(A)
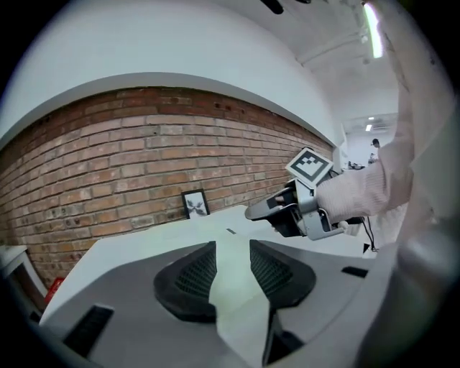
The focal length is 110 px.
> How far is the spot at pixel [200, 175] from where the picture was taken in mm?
542 millimeters.
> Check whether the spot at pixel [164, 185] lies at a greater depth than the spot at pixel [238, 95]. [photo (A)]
No.
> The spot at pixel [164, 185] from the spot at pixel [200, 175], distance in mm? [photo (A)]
178 millimeters.
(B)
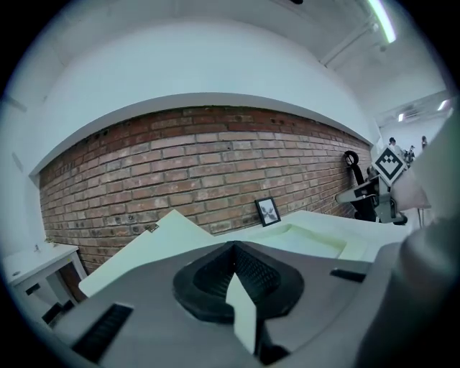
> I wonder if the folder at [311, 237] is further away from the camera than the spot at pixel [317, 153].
No.
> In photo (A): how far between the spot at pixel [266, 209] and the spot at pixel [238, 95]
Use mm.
687 millimeters.
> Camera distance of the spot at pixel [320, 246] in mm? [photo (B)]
268 millimeters.
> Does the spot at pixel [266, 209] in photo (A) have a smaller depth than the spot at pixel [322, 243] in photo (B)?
Yes.
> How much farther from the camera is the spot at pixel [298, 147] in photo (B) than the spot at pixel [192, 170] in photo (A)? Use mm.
169 millimeters.
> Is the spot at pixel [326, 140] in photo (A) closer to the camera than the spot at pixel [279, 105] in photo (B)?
No.
